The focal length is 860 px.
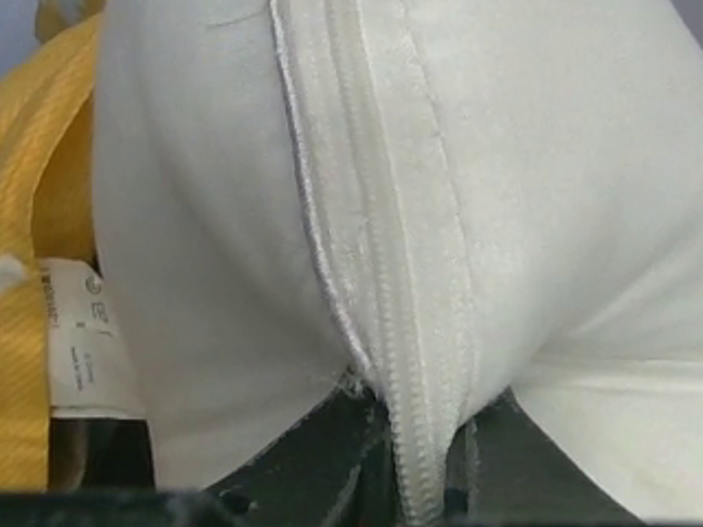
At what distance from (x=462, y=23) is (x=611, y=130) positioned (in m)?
0.028

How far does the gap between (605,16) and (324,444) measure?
0.272ft

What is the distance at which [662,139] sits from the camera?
132mm

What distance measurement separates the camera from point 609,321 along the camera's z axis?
0.135m

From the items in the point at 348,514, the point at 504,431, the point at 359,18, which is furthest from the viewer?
the point at 359,18

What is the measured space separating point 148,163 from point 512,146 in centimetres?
6.1

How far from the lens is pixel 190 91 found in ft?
0.423

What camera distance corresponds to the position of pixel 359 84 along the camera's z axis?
11.3cm

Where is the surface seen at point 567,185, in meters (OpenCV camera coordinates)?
(0.030, -0.011, 0.117)

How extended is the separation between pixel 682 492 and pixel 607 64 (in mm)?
70

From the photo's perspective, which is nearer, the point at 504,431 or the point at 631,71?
the point at 504,431

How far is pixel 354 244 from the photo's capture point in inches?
4.27

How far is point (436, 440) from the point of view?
9.6cm

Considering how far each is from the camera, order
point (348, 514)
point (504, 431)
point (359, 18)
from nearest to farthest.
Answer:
point (348, 514)
point (504, 431)
point (359, 18)

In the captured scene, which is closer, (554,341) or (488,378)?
(488,378)

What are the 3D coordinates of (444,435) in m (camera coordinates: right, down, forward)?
(0.011, 0.019, 0.097)

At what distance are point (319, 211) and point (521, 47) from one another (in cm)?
3.9

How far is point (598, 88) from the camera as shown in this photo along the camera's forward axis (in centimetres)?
12.6

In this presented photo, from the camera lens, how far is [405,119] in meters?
0.111

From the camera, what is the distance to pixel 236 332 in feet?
0.458

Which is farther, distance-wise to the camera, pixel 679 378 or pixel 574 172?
pixel 679 378

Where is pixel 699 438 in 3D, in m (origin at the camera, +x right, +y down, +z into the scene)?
(0.059, 0.030, 0.140)
